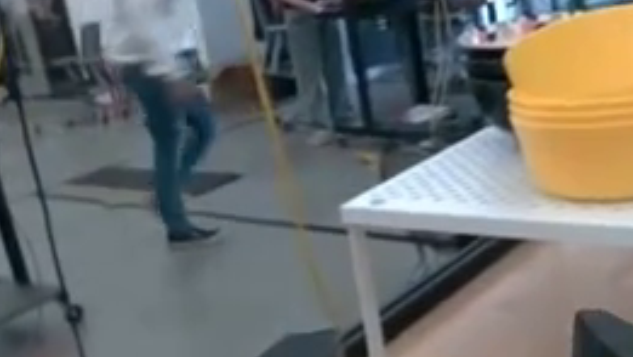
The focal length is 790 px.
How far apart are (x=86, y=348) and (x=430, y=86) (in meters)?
2.527

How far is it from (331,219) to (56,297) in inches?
45.95

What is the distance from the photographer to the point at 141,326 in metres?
2.834

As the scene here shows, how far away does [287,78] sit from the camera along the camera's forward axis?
16.134 feet

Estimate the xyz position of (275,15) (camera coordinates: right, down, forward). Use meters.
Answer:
(-0.229, -0.942, 4.643)

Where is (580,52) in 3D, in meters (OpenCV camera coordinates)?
(0.141, -0.067, 0.411)

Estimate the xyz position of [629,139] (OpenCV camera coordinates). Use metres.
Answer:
(0.163, -0.020, 0.399)

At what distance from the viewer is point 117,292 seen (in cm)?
320.7

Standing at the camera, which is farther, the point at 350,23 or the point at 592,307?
the point at 350,23

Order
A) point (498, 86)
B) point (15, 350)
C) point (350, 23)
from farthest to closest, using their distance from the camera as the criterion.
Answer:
1. point (350, 23)
2. point (15, 350)
3. point (498, 86)

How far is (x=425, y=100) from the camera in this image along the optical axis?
4.476 metres

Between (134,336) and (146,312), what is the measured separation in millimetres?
187

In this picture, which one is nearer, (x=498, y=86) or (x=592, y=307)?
(x=498, y=86)

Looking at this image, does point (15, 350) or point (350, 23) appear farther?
point (350, 23)

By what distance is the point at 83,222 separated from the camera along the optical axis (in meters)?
4.272

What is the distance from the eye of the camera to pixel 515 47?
0.438 metres

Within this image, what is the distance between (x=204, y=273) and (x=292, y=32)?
178.6 centimetres

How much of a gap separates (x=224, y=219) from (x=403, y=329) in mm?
3292

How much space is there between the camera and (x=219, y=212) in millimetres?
3935

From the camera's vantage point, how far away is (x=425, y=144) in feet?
12.015

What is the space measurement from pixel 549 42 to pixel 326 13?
3.938 metres

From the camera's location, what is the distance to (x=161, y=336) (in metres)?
2.734

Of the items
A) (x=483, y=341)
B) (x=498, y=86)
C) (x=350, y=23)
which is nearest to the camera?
(x=498, y=86)
